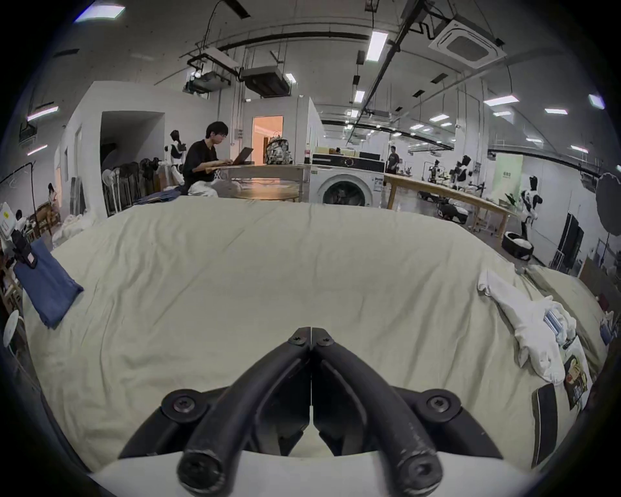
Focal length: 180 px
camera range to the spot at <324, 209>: 0.8 meters.
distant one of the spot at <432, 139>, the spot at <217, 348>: The spot at <432, 139>.
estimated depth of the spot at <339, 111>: 6.8 meters.
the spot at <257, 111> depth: 5.2 meters.
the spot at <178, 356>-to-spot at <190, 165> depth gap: 1.3 meters.
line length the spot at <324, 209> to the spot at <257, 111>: 6.7 meters.
